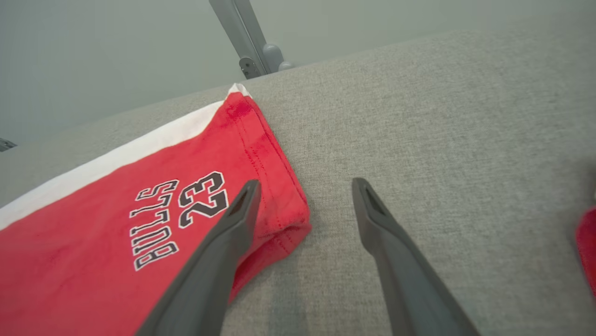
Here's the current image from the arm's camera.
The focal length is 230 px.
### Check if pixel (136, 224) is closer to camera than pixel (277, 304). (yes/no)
No

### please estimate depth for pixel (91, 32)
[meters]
0.480

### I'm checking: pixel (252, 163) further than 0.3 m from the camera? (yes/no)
No

